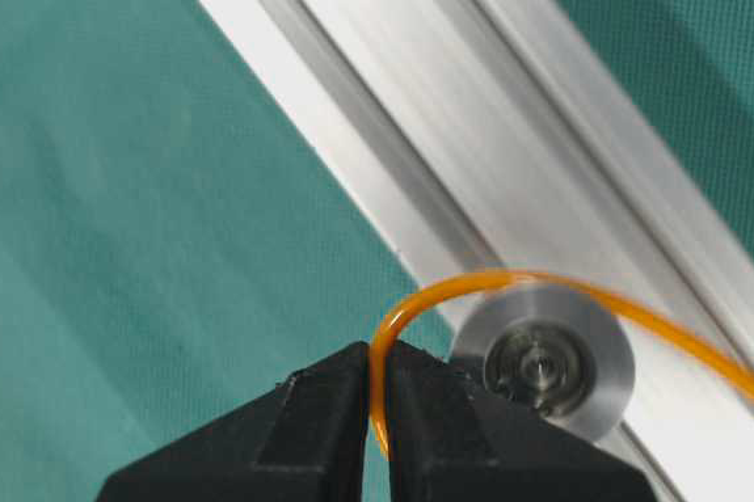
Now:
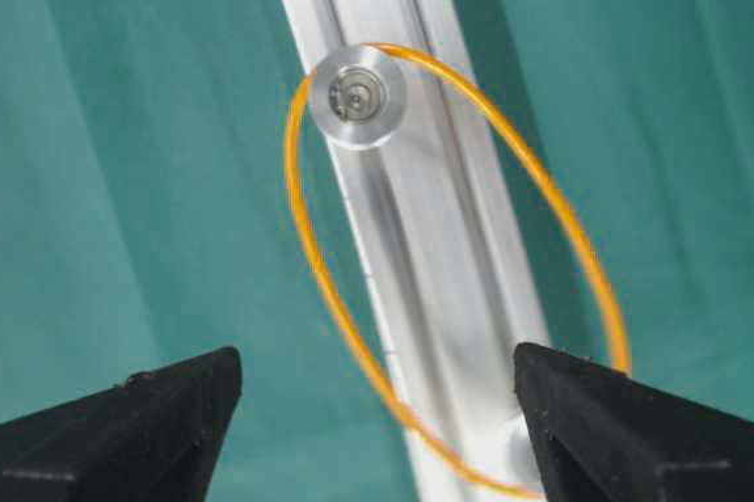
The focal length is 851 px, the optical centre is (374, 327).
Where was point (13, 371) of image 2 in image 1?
out of view
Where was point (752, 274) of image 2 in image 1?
out of view
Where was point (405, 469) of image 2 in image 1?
out of view
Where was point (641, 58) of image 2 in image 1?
out of view
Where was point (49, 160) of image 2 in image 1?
hidden
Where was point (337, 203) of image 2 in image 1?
hidden
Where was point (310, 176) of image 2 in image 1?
hidden
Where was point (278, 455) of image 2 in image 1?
out of view
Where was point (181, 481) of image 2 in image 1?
on the gripper
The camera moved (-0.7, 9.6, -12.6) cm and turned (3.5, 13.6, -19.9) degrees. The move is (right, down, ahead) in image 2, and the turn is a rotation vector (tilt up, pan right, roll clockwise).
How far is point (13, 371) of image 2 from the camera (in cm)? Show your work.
Match in image 1: out of view, so can't triangulate
Estimated depth ≈ 34.9 cm
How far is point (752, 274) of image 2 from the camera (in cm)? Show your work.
Match in image 1: out of view, so can't triangulate
Estimated depth ≈ 34.5 cm
